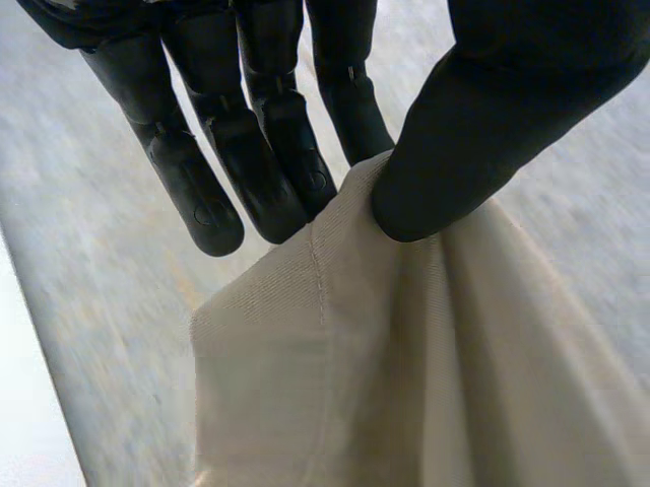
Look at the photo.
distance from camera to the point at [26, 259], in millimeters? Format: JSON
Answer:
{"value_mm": 617}
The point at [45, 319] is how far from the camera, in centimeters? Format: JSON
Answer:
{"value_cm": 59}
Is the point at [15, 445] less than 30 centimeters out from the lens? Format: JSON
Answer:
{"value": false}
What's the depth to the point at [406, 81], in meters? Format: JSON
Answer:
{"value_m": 0.64}
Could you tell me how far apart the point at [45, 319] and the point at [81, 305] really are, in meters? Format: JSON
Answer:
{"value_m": 0.06}
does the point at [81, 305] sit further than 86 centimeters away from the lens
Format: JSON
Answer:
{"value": false}
